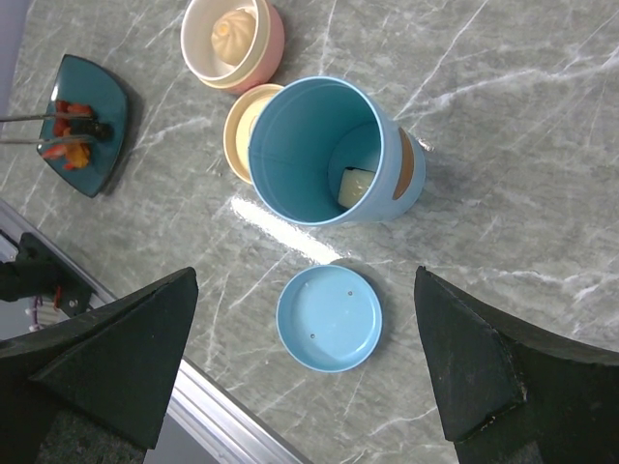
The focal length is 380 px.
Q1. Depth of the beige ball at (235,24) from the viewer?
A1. I'd estimate 16.3 inches.

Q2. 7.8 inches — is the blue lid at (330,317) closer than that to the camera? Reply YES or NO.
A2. NO

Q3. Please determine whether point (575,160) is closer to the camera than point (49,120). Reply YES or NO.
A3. YES

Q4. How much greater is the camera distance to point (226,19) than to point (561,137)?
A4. The gap is 3.3 inches.

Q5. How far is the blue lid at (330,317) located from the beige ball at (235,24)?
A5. Estimated: 13.3 inches.

